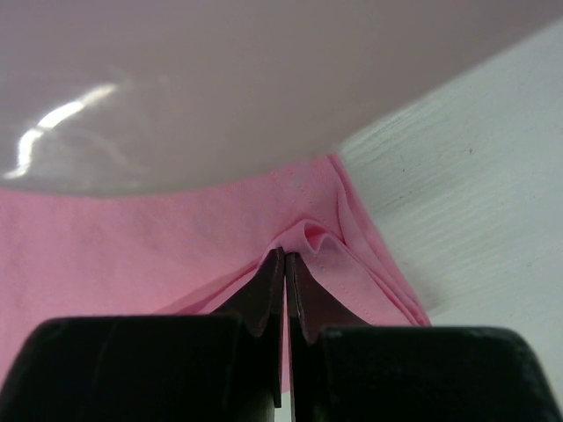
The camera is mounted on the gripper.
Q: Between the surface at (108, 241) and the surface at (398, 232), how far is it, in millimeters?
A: roughly 131 mm
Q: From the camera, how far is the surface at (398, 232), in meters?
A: roughly 0.154 m
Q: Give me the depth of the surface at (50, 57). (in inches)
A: roughly 4.5 in
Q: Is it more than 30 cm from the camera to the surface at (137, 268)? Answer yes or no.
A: no
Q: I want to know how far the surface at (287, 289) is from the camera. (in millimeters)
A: roughly 103 mm
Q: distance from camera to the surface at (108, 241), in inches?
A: roughly 6.2 in
